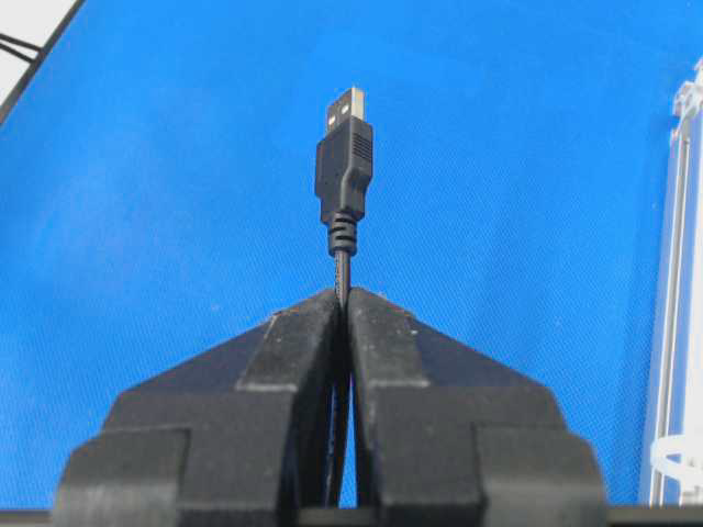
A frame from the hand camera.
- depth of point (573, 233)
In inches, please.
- 10.7 inches
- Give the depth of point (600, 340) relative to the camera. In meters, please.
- 0.252 meters
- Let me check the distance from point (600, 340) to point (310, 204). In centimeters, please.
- 11.9 centimeters
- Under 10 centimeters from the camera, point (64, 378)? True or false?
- false
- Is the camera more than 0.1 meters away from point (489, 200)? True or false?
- true
